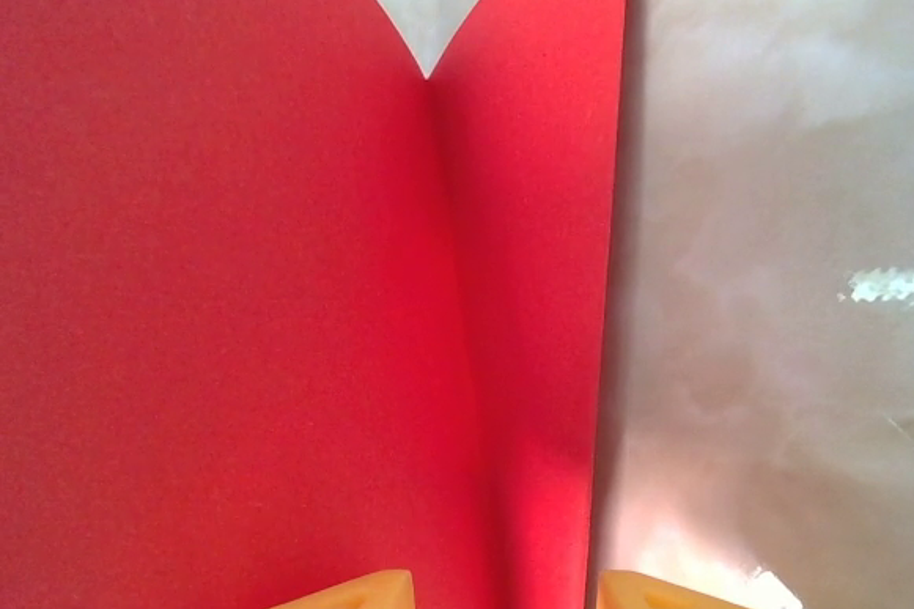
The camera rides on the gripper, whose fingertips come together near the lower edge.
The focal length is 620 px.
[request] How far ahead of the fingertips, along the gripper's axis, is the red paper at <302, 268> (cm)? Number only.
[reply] 3.1
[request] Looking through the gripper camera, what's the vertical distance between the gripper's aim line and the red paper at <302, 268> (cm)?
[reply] up 4.2
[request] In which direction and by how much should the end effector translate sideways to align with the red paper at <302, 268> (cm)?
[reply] left 3.4
